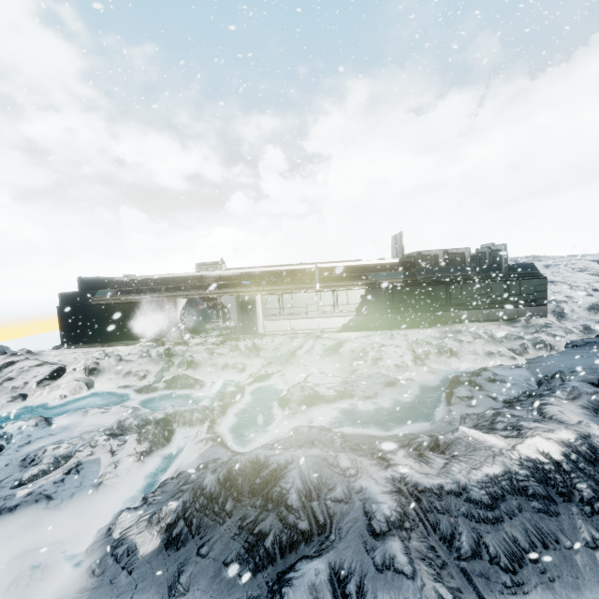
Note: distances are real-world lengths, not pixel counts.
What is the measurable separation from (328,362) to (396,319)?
22.4 feet

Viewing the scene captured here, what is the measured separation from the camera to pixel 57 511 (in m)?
6.50

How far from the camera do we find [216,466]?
634 cm

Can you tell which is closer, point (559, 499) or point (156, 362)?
point (559, 499)

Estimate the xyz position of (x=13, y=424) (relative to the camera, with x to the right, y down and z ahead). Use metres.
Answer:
(-9.79, 4.28, 10.25)

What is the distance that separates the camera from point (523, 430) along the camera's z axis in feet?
19.9

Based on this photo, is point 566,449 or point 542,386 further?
point 542,386

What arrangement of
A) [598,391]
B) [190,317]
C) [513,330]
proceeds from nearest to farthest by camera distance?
[598,391] < [513,330] < [190,317]

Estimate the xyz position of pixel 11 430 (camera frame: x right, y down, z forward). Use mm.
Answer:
(-9564, 4339, 9953)

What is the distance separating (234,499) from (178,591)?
4.21ft

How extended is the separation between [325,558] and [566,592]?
280 centimetres

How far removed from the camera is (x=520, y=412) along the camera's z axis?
307 inches

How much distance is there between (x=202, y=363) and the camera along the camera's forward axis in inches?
623

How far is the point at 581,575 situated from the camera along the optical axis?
361cm

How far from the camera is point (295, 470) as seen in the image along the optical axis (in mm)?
5125

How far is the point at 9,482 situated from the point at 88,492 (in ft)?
7.15

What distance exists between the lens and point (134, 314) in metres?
20.5

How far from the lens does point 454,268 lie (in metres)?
19.2

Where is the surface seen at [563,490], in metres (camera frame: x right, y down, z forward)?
(3.88, 2.81, 4.39)

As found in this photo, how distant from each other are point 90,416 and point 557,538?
13.5m

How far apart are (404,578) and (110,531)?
5.47 m

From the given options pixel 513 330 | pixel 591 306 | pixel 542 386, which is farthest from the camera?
pixel 591 306

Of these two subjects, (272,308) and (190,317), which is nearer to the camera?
(272,308)
